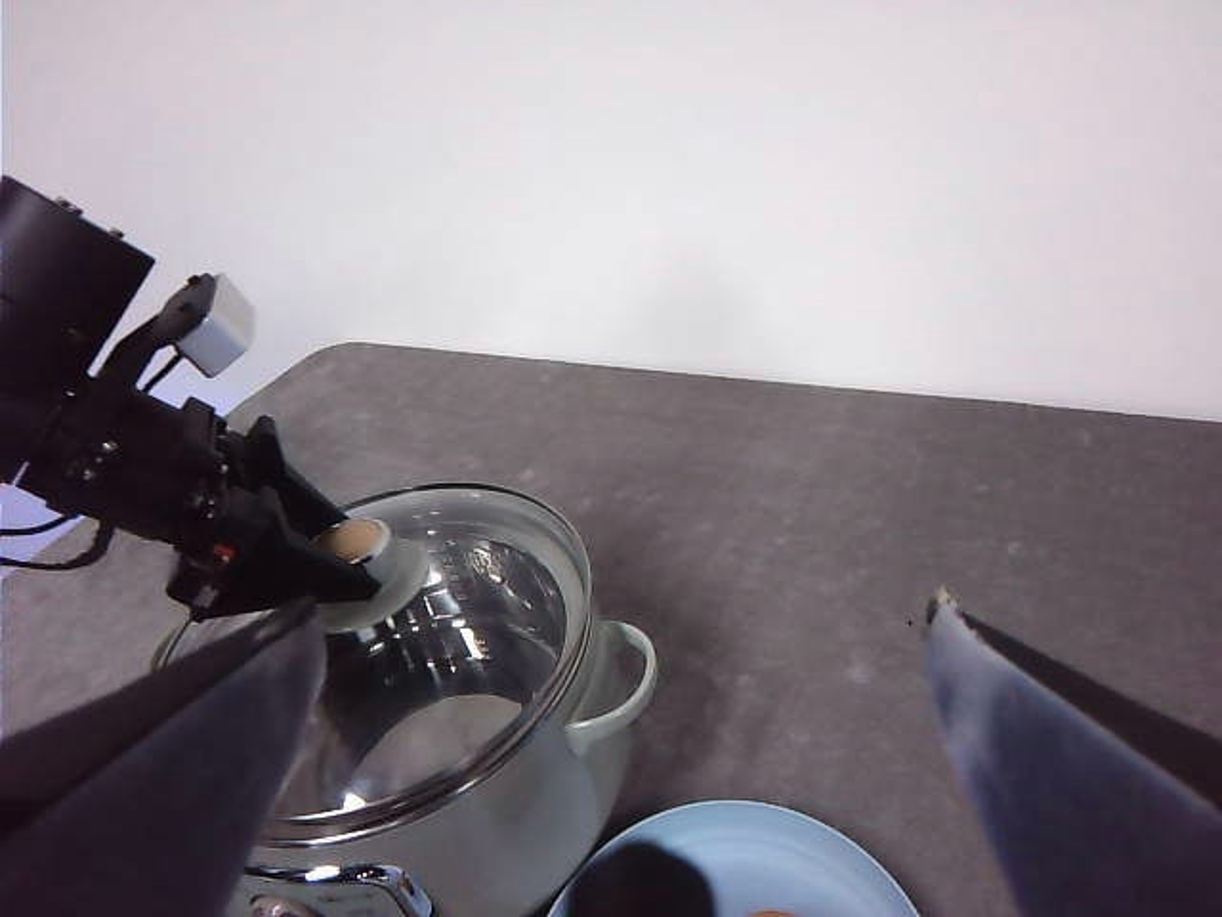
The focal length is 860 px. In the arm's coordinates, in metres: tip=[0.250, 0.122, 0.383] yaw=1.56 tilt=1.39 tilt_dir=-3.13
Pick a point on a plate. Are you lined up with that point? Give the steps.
Plate: at (764, 860)
Spot straight below the gripper: below the image
Gap right in the image ≈ 0.039 m
Gap up in the image ≈ 0.183 m
Image right, in the arm's axes = (cos(yaw), sin(yaw)) = (cos(1.56), sin(1.56)) = (0.011, 1.000)
Image up, in the arm's axes = (-sin(yaw), cos(yaw)) = (-1.000, 0.011)
Move = gap right * image right + gap up * image up = 0.039 * (0.011, 1.000) + 0.183 * (-1.000, 0.011) = (-0.183, 0.041) m
Goal = tip + move = (0.250, 0.122) + (-0.183, 0.041) = (0.067, 0.163) m
Distance to move = sqrt((-0.183)^2 + 0.041^2) = 0.188 m
Lined up (within 0.02 m)? 0.188 >= 0.02, so no
